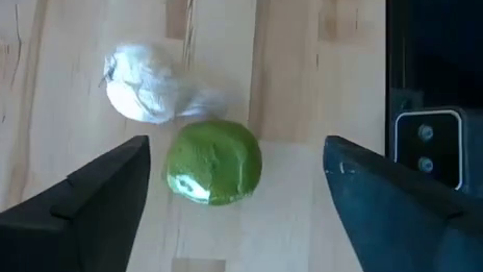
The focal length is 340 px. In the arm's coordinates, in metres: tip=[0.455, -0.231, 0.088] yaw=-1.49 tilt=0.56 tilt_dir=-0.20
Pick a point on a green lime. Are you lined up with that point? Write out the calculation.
Green lime: pixel (213, 157)
Going straight down, the gripper lands at: (213, 155)
Error right in the image ≈ 0.000 m
Error up in the image ≈ -0.001 m
Image right, in the arm's axes = (cos(yaw), sin(yaw)) = (cos(-1.49), sin(-1.49)) = (0.081, -0.997)
Image up, in the arm's axes = (-sin(yaw), cos(yaw)) = (0.997, 0.081)
Move = error right * image right + error up * image up = 0.000 * (0.081, -0.997) + (-0.001) * (0.997, 0.081) = (-0.001, 0.000) m
New position = tip + move = (0.455, -0.231) + (-0.001, 0.000) = (0.454, -0.231) m
Distance to move = sqrt((-0.001)^2 + 0.000^2) = 0.001 m
Lined up (within 0.02 m)? 0.001 < 0.02, so yes
